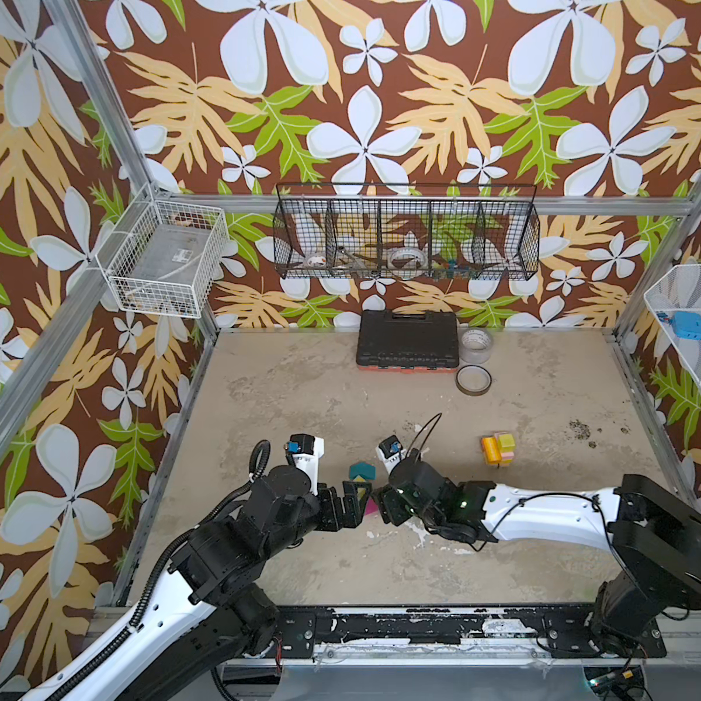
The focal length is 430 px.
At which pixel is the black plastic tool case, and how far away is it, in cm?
(386, 340), 115.5 cm
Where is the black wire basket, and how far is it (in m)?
(344, 232), 0.990 m
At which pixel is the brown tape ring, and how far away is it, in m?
(471, 380), 1.106 m
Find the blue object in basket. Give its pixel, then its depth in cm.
(687, 325), 87.7 cm
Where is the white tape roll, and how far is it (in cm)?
(405, 257), 100.3 cm
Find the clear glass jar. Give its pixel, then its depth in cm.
(475, 344), 118.7 cm
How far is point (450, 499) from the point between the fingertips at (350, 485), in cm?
17.9
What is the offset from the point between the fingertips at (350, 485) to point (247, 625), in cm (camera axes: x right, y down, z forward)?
-14.3, 18.4, -9.4
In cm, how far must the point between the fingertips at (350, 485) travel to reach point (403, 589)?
25.1
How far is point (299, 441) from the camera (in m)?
0.643
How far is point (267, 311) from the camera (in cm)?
121.3
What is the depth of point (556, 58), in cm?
74.9
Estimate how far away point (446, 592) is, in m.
0.805
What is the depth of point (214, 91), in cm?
78.8
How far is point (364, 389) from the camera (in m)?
1.094
